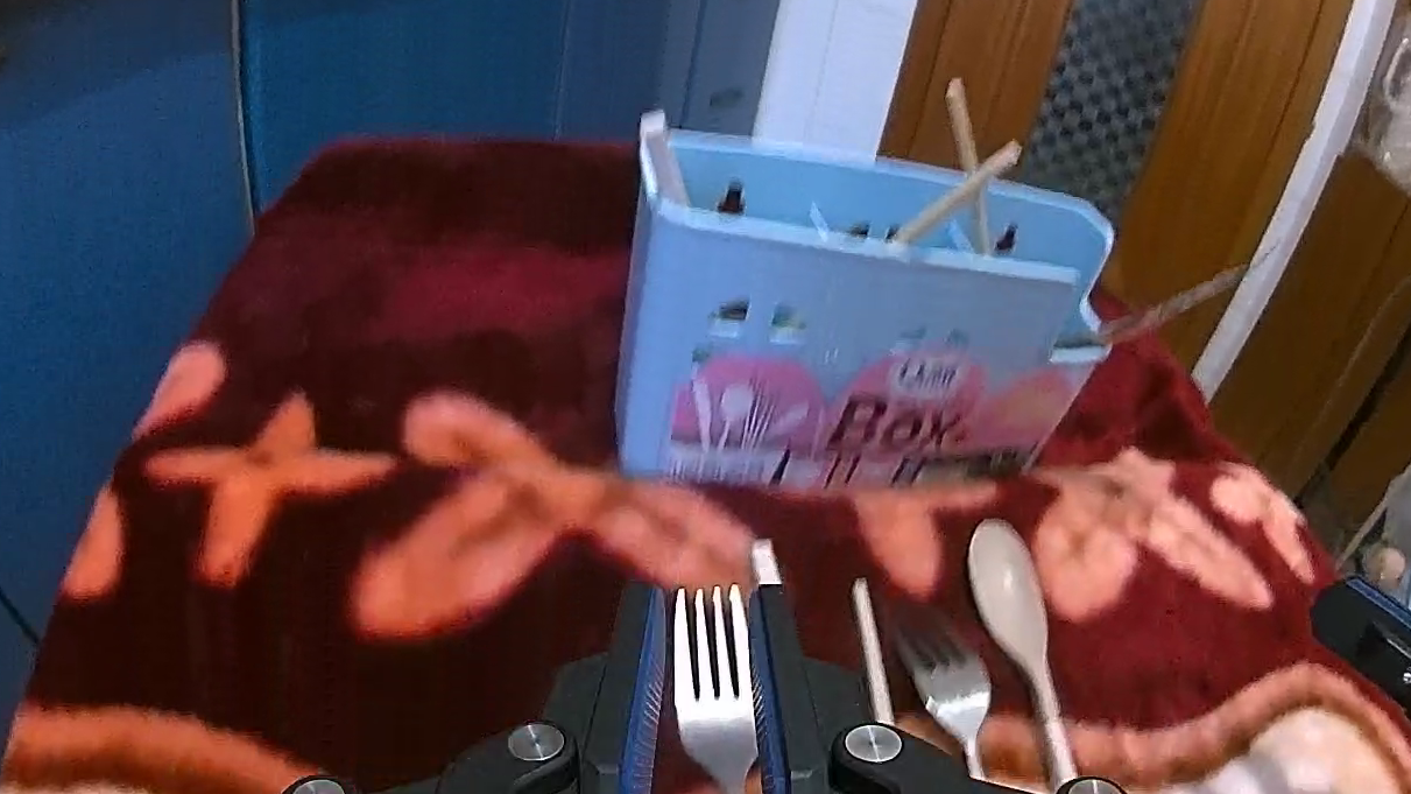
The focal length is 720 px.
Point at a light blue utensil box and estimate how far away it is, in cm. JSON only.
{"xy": [846, 343], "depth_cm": 22.6}
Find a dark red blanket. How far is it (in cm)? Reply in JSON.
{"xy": [357, 343], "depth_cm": 29.1}
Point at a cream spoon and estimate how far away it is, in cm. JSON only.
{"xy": [1009, 588], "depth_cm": 23.2}
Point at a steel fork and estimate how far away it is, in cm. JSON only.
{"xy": [712, 669], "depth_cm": 19.9}
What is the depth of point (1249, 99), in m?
1.04
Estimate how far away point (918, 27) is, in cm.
129.7
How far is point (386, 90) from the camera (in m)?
0.61
